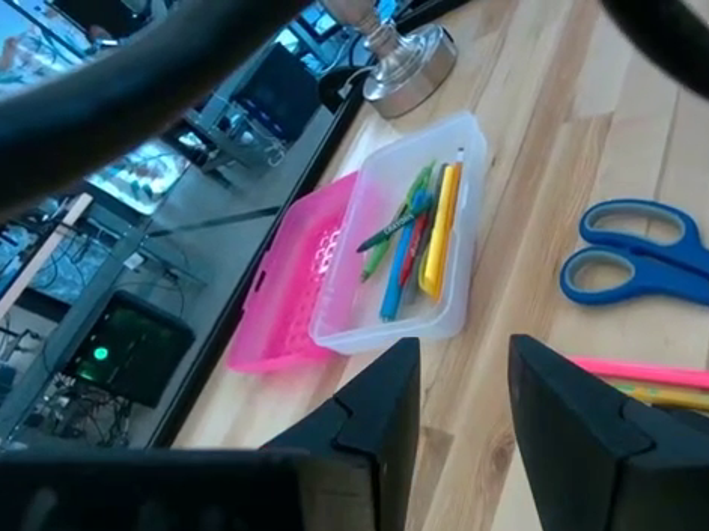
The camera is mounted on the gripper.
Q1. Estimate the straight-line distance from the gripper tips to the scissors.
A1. 7.8 inches

